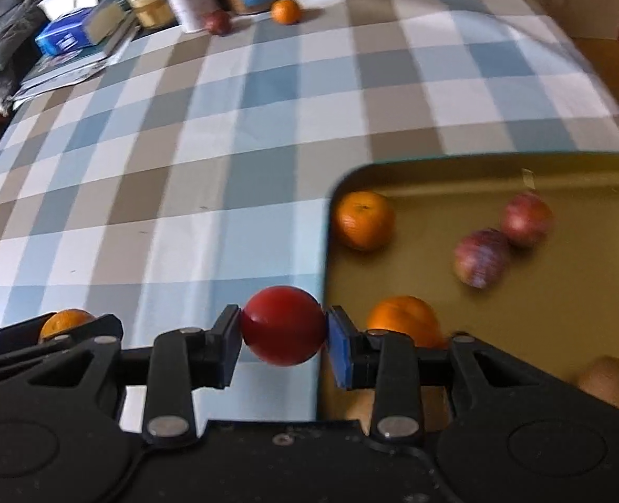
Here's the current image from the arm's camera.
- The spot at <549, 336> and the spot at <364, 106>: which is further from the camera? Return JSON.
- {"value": "spot at <364, 106>"}
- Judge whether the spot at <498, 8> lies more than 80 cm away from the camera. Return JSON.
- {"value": false}
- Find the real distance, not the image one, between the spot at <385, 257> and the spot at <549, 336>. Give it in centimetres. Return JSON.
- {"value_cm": 13.2}
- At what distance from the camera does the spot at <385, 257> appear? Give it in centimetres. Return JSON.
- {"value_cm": 27.6}
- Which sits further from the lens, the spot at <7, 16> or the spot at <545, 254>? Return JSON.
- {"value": "spot at <7, 16>"}
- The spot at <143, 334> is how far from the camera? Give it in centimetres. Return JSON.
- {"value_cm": 28.8}
